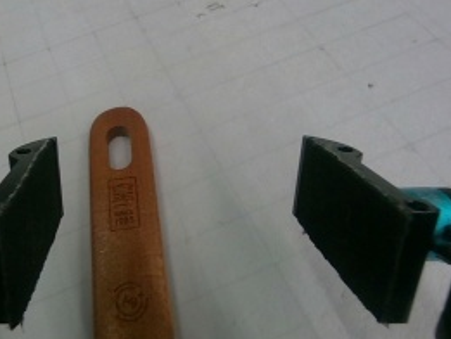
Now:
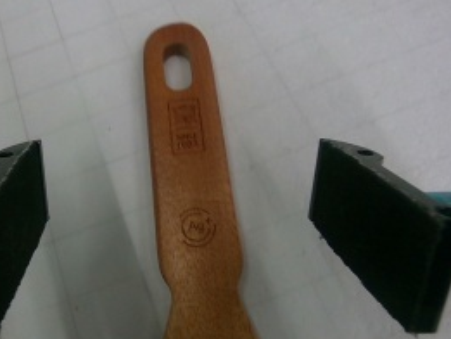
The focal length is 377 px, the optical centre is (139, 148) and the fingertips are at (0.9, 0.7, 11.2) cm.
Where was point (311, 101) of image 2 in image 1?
[241, 176]
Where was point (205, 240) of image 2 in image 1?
[137, 314]
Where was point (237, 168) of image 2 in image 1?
[172, 241]
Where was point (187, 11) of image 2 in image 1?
[132, 95]
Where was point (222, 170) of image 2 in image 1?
[155, 245]
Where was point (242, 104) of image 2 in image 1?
[178, 181]
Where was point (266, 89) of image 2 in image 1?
[201, 165]
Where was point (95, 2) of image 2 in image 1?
[50, 88]
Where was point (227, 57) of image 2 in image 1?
[166, 137]
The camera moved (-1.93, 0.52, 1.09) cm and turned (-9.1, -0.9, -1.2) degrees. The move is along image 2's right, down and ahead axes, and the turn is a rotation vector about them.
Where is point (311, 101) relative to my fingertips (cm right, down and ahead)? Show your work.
Same point in image 1: (241, 176)
Lens distortion: small
Corrected for the turn = (241, 176) rotated by (9.1, 0.9, 1.2) degrees = (247, 118)
Disparity in x = 247 − 311 = -64 px
Pixels from centre = 247 − 139 = 108 px
Depth = (focal length × move right − pixels from centre × move ahead) ÷ disparity = (377 × (-1.93) − 108 × 1.09) ÷ (-64) = (-727.61 − 117.72) ÷ (-64) = -845.33 ÷ (-64) = 13.2 cm
Right of the camera = (x − centre x) × depth ÷ focal length = (311 − 139) × 13.2 ÷ 377 = 6.0 cm
Down from the camera = (y − centre y) × depth ÷ focal length = (101 − 148) × 13.2 ÷ 377 = -1.6 cm
From the fingertips = (right, down, depth) − fingertips = (6.0, -1.6, 13.2) − (0.9, 0.7, 11.2) = (5.1, -2.3, 2.0) cm
Between the fingers? no
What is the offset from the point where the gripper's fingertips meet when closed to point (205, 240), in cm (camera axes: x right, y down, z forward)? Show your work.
Same point in image 1: (137, 314)
Lens distortion: small
Corrected for the turn = (137, 314) rotated by (9.1, 0.9, 1.2) degrees = (140, 247)
Disparity in x = 140 − 205 = -65 px
Pixels from centre = 140 − 139 = 1 px
Depth = (focal length × move right − pixels from centre × move ahead) ÷ disparity = (377 × (-1.93) − 1 × 1.09) ÷ (-65) = (-727.61 − 1.09) ÷ (-65) = -728.7 ÷ (-65) = 11.2 cm
Right of the camera = (x − centre x) × depth ÷ focal length = (205 − 139) × 11.2 ÷ 377 = 2.0 cm
Down from the camera = (y − centre y) × depth ÷ focal length = (240 − 148) × 11.2 ÷ 377 = 2.7 cm
From the fingertips = (right, down, depth) − fingertips = (2.0, 2.7, 11.2) − (0.9, 0.7, 11.2) = (1.1, 2.0, 0.0) cm
Between the fingers? no
